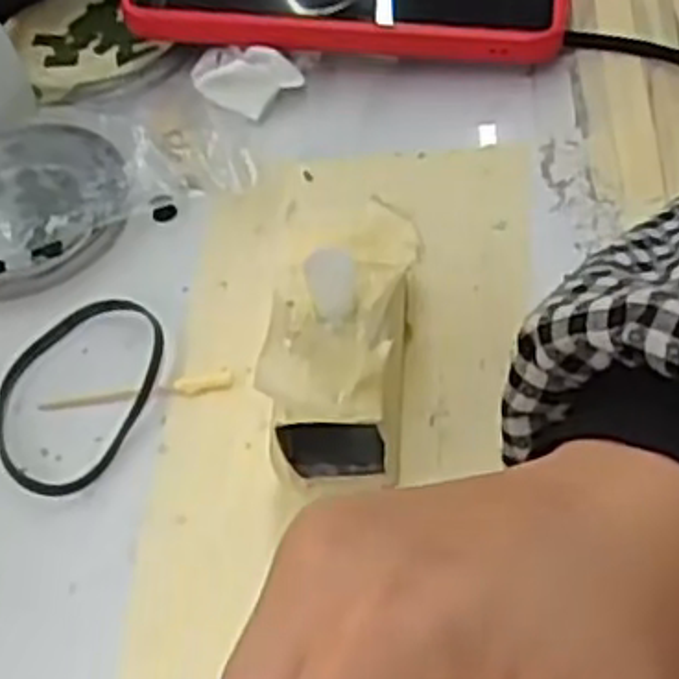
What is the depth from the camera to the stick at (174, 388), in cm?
34.4
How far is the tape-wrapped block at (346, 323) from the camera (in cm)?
32.6
